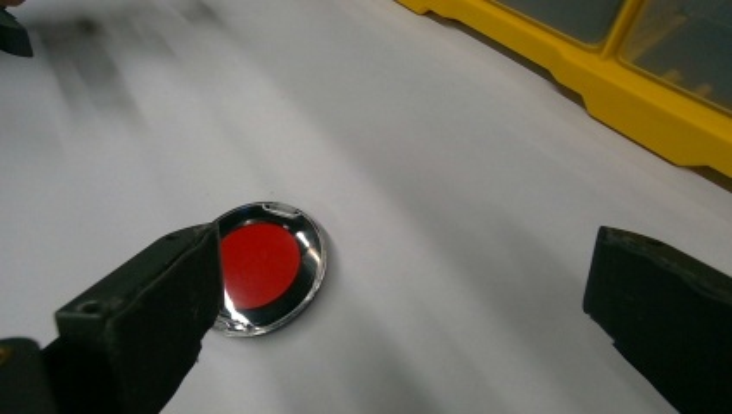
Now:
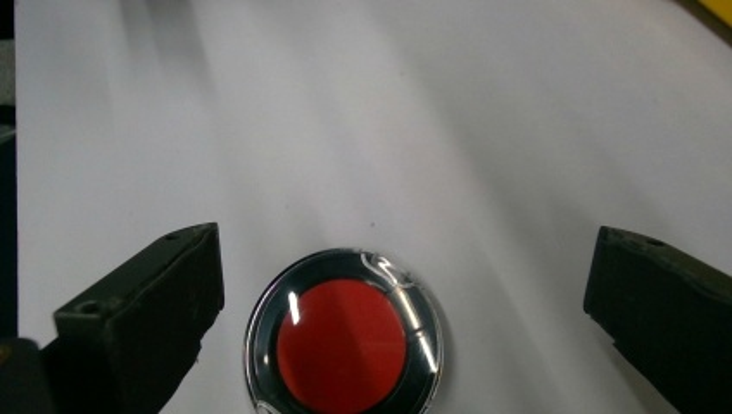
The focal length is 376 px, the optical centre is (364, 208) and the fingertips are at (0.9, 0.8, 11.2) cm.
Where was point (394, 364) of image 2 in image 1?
[291, 267]
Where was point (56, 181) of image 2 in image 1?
[14, 211]
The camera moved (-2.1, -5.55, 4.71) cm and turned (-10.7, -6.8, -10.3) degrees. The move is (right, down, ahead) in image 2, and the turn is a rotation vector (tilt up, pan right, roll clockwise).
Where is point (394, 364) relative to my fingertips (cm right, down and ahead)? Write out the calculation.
In image 1: (291, 267)
Lens distortion: small
Without the rotation = (291, 267) rotated by (10.7, 6.8, 10.3) degrees = (334, 187)
Disparity in y = 187 − 364 = -177 px
Pixels from centre = 187 − 208 = -21 px
Depth = (focal length × move down − pixels from centre × move ahead) / disparity = (376 × (-5.55) − (-21) × 4.71) / (-177) = (-2086.8 − (-98.91)) / (-177) = -1987.89 / (-177) = 11.2 cm
Right of the camera = (x − centre x) × depth / focal length = (394 − 364) × 11.2 / 376 = 0.9 cm
Down from the camera = (y − centre y) × depth / focal length = (364 − 208) × 11.2 / 376 = 4.6 cm
Offset = (right, down, depth) − fingertips = (0.9, 4.6, 11.2) − (0.9, 0.8, 11.2) = (0.0, 3.8, 0.0) cm
Between the fingers? no
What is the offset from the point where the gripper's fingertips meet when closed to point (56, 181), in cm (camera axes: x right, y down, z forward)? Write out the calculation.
In image 1: (14, 211)
Lens distortion: small
Without the rotation = (14, 211) rotated by (10.7, 6.8, 10.3) degrees = (91, 88)
Disparity in y = 88 − 181 = -93 px
Pixels from centre = 88 − 208 = -120 px
Depth = (focal length × move down − pixels from centre × move ahead) / disparity = (376 × (-5.55) − (-120) × 4.71) / (-93) = (-2086.8 − (-565.2)) / (-93) = -1521.6 / (-93) = 16.4 cm
Right of the camera ≈ -13.6 cm
Down from the camera ≈ -1.2 cm
Offset = (right, down, depth) − fingertips = (-13.6, -1.2, 16.4) − (0.9, 0.8, 11.2) = (-14.5, -2.0, 5.2) cm
Between the fingers? no
